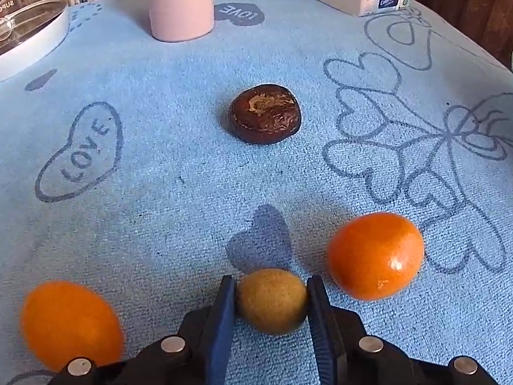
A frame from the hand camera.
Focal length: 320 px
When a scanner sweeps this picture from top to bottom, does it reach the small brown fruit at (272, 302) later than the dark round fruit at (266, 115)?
yes
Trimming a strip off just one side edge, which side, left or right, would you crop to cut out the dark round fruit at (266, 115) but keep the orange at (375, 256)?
left
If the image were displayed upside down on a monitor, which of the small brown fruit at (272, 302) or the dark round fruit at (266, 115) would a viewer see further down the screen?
the dark round fruit
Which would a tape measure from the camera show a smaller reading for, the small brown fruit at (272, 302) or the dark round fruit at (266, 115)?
the small brown fruit
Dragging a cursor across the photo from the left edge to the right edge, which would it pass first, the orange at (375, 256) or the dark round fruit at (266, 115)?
the dark round fruit
